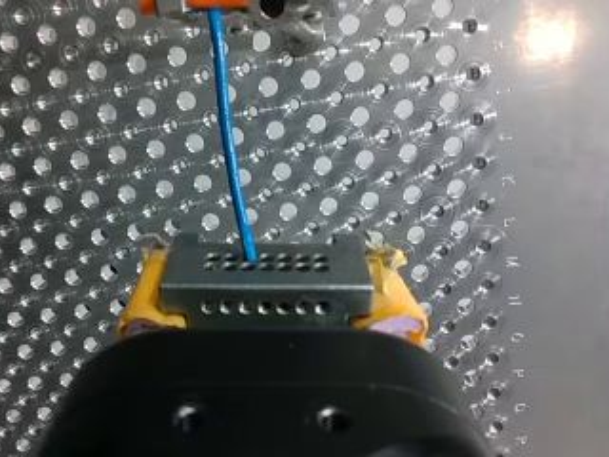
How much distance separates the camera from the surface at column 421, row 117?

Roughly 26.4 centimeters from the viewpoint.

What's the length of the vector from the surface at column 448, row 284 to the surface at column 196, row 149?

Close to 14.0 centimeters.

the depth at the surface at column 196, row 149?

The camera is 27.4 centimeters from the surface at column 196, row 149.

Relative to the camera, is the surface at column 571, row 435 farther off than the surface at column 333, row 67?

Yes.

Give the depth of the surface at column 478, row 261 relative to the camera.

Maybe 28.2 centimeters.

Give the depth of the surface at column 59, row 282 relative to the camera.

Close to 29.9 centimeters.

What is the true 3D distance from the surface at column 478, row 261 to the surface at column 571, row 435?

Roughly 10.9 centimeters.

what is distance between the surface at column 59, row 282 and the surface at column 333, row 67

About 18.1 centimeters, straight-line.

